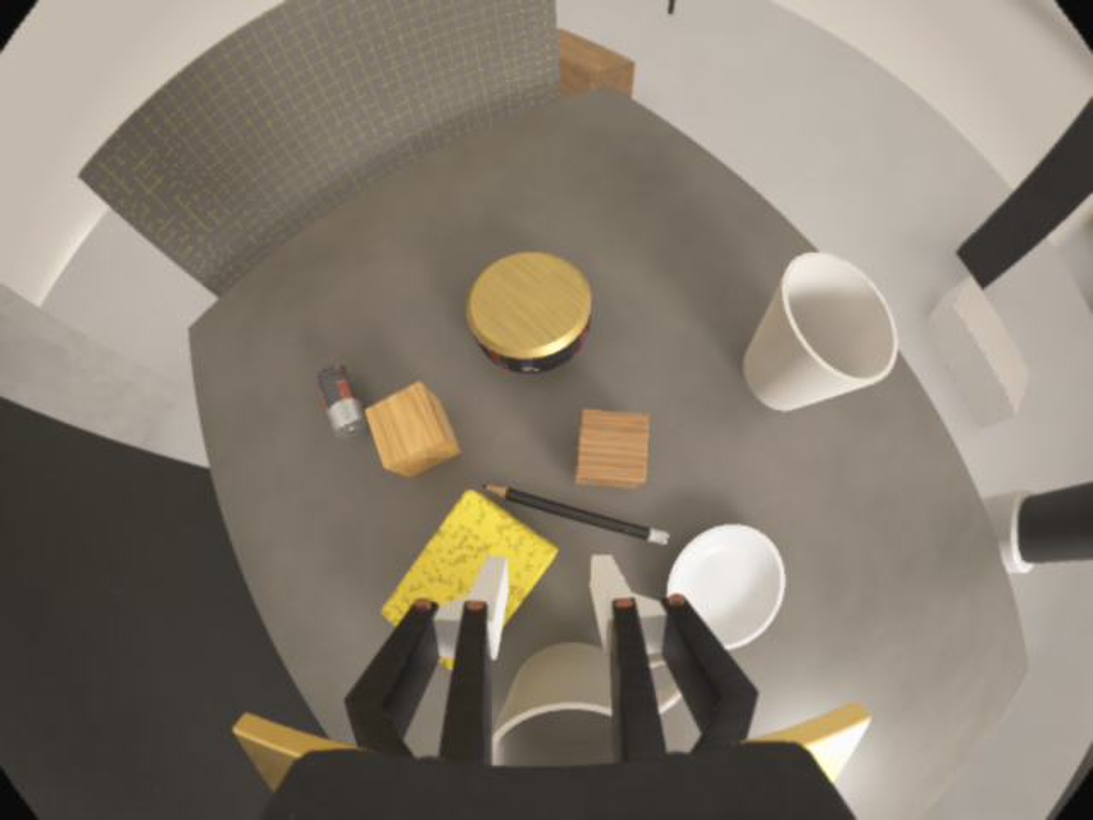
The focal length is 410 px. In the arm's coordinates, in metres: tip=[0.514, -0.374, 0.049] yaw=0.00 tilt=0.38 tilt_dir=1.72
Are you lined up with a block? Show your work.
Block: pixel (412, 431)
Where the gripper would land: (558, 553)
Gap right in the picture: about -0.085 m
Gap up in the picture: about 0.073 m
Picture right, in the arm's axes = (cos(yaw), sin(yaw)) = (cos(0.00), sin(0.00)) = (1.000, 0.000)
Picture up, in the arm's axes = (-sin(yaw), cos(yaw)) = (0.000, 1.000)
Move = gap right * picture right + gap up * picture up = -0.085 * (1.000, 0.000) + 0.073 * (0.000, 1.000) = (-0.085, 0.073) m
Target = tip + move = (0.514, -0.374) + (-0.085, 0.073) = (0.429, -0.301) m
Length of the move = sqrt((-0.085)^2 + 0.073^2) = 0.112 m
Lined up (within 0.02 m)? 0.112 >= 0.02, so no
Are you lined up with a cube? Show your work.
Cube: pixel (612, 448)
Where the gripper would land: (558, 553)
Gap right in the picture: about 0.032 m
Gap up in the picture: about 0.060 m
Picture right, in the arm's axes = (cos(yaw), sin(yaw)) = (cos(0.00), sin(0.00)) = (1.000, 0.000)
Picture up, in the arm's axes = (-sin(yaw), cos(yaw)) = (0.000, 1.000)
Move = gap right * picture right + gap up * picture up = 0.032 * (1.000, 0.000) + 0.060 * (0.000, 1.000) = (0.032, 0.060) m
Target = tip + move = (0.514, -0.374) + (0.032, 0.060) = (0.546, -0.314) m
Length of the move = sqrt(0.032^2 + 0.060^2) = 0.068 m
Lined up (within 0.02 m)? 0.068 >= 0.02, so no
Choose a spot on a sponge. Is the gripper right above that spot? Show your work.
Sponge: pixel (467, 554)
Where the gripper would land: (558, 553)
Gap right in the picture: about -0.050 m
Gap up in the picture: about 0.002 m
Picture right, in the arm's axes = (cos(yaw), sin(yaw)) = (cos(0.00), sin(0.00)) = (1.000, 0.000)
Picture up, in the arm's axes = (-sin(yaw), cos(yaw)) = (0.000, 1.000)
Move = gap right * picture right + gap up * picture up = -0.050 * (1.000, 0.000) + 0.002 * (0.000, 1.000) = (-0.050, 0.002) m
Target = tip + move = (0.514, -0.374) + (-0.050, 0.002) = (0.464, -0.372) m
Length of the move = sqrt((-0.050)^2 + 0.002^2) = 0.050 m
Lined up (within 0.02 m)? 0.050 >= 0.02, so no
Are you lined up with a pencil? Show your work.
Pencil: pixel (579, 515)
Where the gripper would land: (558, 553)
Gap right in the picture: about 0.014 m
Gap up in the picture: about 0.024 m
Picture right, in the arm's axes = (cos(yaw), sin(yaw)) = (cos(0.00), sin(0.00)) = (1.000, 0.000)
Picture up, in the arm's axes = (-sin(yaw), cos(yaw)) = (0.000, 1.000)
Move = gap right * picture right + gap up * picture up = 0.014 * (1.000, 0.000) + 0.024 * (0.000, 1.000) = (0.014, 0.024) m
Target = tip + move = (0.514, -0.374) + (0.014, 0.024) = (0.528, -0.350) m
Length of the move = sqrt(0.014^2 + 0.024^2) = 0.028 m
Lined up (within 0.02 m)? 0.028 >= 0.02, so no
